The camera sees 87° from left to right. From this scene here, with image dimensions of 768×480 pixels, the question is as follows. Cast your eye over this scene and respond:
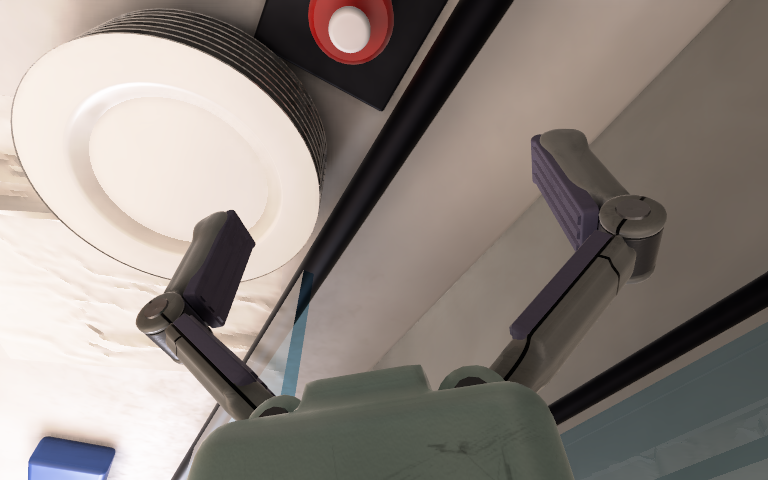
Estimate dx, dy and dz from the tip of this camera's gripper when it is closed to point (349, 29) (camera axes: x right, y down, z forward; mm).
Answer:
(-25, -143, 178)

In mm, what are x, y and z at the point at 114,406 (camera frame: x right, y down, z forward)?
(-540, 334, 818)

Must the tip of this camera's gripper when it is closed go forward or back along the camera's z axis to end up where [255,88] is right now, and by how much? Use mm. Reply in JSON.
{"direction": "forward", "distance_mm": 189}

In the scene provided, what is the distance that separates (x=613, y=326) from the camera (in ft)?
3.474

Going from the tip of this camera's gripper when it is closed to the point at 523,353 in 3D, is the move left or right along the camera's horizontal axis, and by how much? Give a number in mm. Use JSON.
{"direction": "right", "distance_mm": 26}

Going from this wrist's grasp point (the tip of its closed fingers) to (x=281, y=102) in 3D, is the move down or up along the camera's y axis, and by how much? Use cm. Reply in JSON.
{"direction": "up", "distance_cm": 9.8}

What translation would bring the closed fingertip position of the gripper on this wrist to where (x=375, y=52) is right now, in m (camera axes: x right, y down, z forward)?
(-0.006, -0.144, 0.218)

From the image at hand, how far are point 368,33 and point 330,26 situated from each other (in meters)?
0.029

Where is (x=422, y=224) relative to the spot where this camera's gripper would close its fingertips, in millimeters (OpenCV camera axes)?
(51, -5, 402)

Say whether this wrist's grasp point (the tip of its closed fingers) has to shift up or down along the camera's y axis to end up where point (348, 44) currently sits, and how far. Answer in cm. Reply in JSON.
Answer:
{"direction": "up", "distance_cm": 13.5}

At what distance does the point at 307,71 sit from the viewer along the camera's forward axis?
0.396 metres

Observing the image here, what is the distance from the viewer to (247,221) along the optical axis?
419mm

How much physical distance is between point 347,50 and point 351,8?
0.029 meters

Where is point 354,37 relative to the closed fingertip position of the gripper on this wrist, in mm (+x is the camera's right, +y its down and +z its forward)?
(-21, -139, 182)

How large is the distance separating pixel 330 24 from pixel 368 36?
29mm

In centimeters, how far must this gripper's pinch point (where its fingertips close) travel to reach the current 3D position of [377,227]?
40.4

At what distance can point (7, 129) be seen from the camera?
435 mm

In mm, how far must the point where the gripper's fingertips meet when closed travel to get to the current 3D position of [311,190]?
263

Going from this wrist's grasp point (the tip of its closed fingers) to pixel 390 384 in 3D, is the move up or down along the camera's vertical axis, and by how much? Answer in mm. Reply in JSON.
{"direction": "down", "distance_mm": 38}

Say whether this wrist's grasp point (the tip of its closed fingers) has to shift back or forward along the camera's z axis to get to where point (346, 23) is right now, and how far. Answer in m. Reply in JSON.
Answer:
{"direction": "forward", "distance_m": 0.175}
